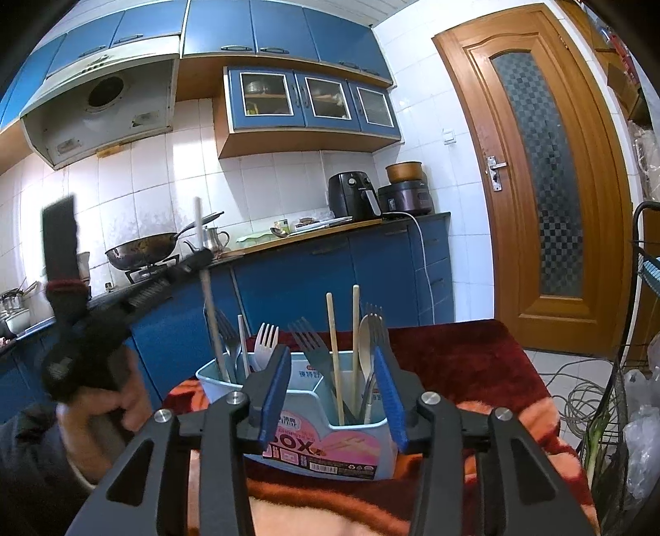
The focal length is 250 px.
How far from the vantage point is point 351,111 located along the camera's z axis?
1.175 m

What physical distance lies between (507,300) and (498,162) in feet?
2.371

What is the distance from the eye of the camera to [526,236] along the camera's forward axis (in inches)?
37.43

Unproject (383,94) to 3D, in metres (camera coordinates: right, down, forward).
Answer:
(0.351, -1.281, 1.309)

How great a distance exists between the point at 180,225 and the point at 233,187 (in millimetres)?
342

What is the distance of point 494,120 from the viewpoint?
850mm

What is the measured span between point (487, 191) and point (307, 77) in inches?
44.36

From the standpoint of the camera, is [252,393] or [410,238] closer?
[252,393]

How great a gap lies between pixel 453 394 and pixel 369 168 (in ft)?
5.629

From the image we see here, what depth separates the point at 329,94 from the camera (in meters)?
1.100

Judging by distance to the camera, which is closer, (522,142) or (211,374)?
(211,374)

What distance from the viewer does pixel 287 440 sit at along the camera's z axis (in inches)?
7.48

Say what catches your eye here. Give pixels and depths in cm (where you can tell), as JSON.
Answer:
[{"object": "light blue utensil box", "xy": [314, 433], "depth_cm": 17.8}, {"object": "wok", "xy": [140, 248], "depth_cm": 67.8}, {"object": "wire rack", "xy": [636, 274]}, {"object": "spoon", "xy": [365, 342], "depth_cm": 20.8}, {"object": "wooden door", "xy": [536, 165]}, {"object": "white handle", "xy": [206, 297]}]

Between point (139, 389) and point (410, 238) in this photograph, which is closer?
point (139, 389)

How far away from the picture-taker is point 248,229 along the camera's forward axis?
4.087 feet

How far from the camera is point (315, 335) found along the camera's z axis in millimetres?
228

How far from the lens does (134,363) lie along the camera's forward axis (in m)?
0.131

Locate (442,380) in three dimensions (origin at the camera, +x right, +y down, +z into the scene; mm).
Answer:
(148, 126, 297)
